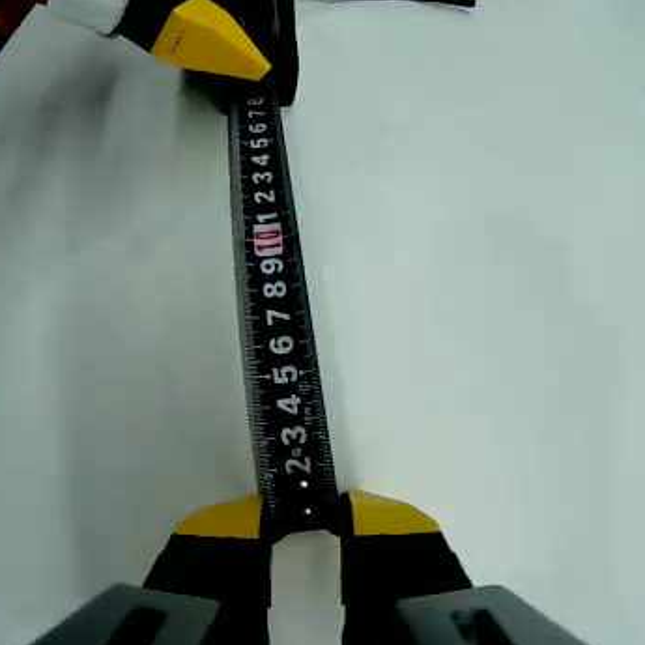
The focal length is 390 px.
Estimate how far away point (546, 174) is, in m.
0.17
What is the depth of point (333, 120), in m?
0.18
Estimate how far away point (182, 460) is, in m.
0.13
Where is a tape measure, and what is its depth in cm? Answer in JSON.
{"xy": [290, 434], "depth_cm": 10.9}
